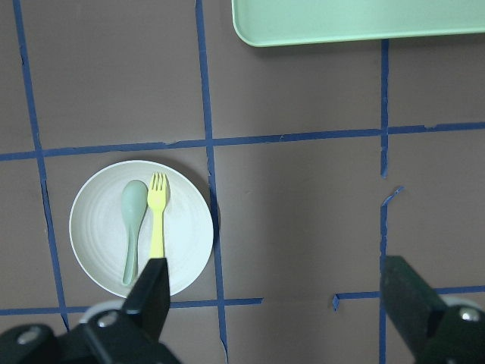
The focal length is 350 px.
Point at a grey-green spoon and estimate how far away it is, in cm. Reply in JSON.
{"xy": [135, 191], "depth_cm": 48.7}
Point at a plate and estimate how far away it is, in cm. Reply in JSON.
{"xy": [96, 227], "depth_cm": 50.1}
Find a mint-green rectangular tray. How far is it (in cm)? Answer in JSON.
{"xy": [265, 23], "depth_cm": 45.2}
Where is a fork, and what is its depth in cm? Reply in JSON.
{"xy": [157, 199], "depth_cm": 48.3}
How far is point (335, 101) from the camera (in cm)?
46.7
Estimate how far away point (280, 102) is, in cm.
46.9
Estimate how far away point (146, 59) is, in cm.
46.2
